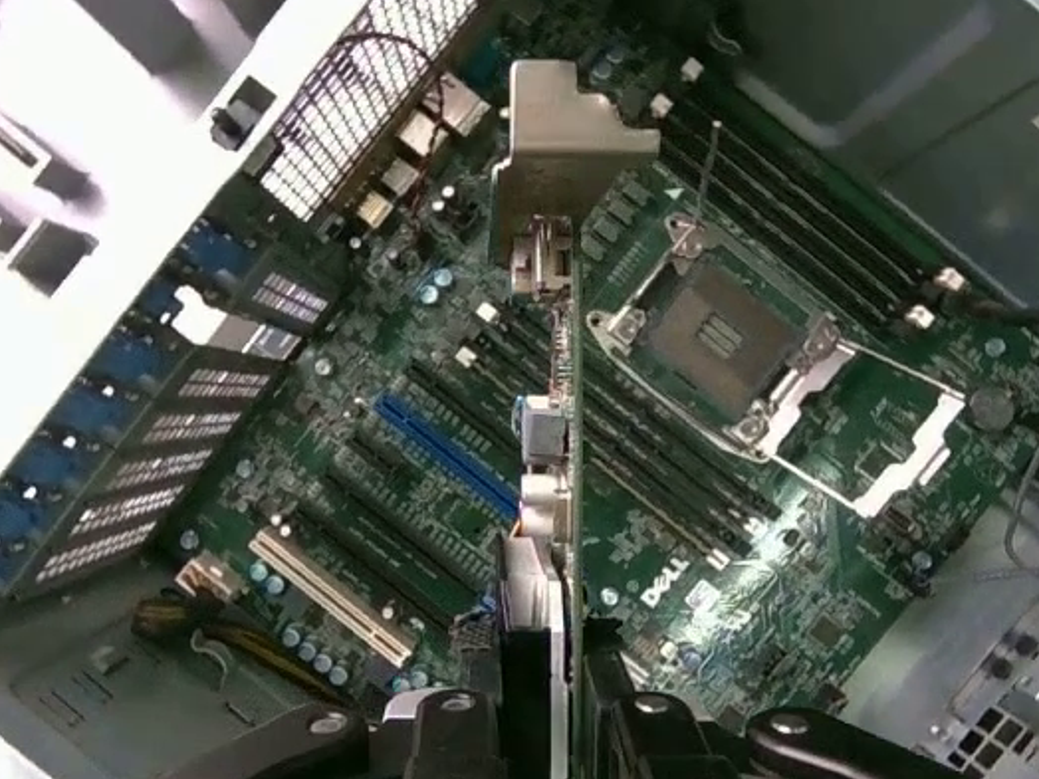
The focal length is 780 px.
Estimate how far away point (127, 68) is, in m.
0.369
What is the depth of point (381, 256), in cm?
35.3
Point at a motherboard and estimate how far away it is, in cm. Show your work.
Position in the image: (758, 546)
Edge pixels: (332, 224), (869, 647)
Span in pixels = √((869 - 332)² + (647 - 224)²) = 684 px
Real span ≈ 30.4 cm
Distance from the camera = focal length · real span / span in pixels = 780 · 30.4 / 684 = 34.7 cm
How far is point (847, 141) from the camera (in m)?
0.331
